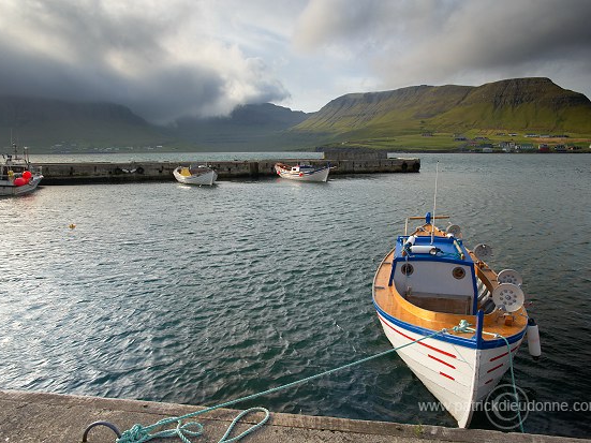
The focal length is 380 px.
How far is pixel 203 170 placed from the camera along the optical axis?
64.7m

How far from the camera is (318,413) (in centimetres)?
955

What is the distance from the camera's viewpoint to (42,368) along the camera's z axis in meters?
11.4

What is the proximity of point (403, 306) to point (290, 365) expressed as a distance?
153 inches

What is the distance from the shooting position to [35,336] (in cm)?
1330

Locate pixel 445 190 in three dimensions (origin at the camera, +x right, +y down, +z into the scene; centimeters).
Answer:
(2259, -468, 5766)

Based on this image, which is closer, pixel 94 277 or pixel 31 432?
pixel 31 432

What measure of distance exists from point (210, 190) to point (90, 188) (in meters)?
20.1

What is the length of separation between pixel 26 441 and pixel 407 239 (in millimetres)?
12481

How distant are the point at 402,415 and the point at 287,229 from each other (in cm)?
2204

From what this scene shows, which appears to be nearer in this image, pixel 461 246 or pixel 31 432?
pixel 31 432

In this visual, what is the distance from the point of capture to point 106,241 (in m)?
26.5

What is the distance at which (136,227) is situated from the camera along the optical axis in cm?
3126

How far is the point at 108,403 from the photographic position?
6499 mm

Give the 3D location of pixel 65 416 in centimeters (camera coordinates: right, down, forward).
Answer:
(-376, 320, 615)

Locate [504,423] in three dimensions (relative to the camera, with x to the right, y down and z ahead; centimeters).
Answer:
(506, 489, 930)

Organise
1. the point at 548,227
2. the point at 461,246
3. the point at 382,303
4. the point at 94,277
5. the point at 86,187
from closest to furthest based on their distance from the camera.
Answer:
the point at 382,303, the point at 461,246, the point at 94,277, the point at 548,227, the point at 86,187

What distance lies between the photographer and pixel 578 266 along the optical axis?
20.9 metres

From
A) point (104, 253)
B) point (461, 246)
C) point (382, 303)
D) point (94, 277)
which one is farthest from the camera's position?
point (104, 253)

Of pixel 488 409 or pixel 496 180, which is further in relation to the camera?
pixel 496 180

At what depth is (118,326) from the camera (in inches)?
551

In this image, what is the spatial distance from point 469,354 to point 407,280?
4.17m

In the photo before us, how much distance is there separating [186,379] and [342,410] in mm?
4539
